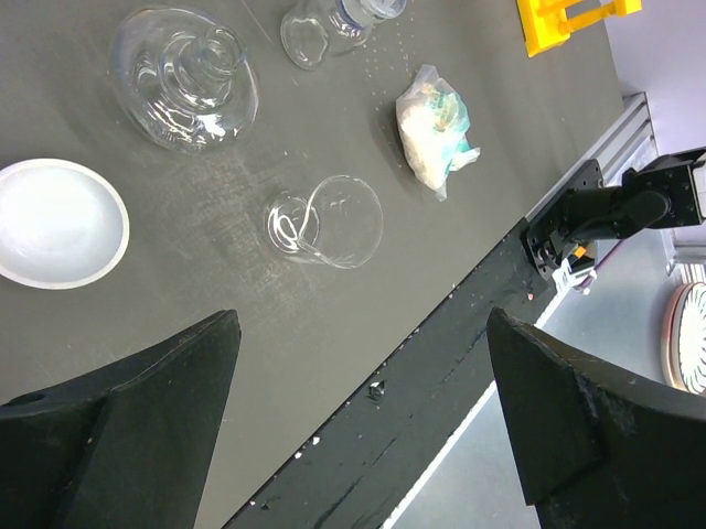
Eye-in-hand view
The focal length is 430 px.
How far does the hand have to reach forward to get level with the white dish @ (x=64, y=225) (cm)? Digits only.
7.5

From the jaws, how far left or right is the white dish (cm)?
left: 15.4

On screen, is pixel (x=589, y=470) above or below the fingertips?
below

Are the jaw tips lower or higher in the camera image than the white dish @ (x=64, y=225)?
lower

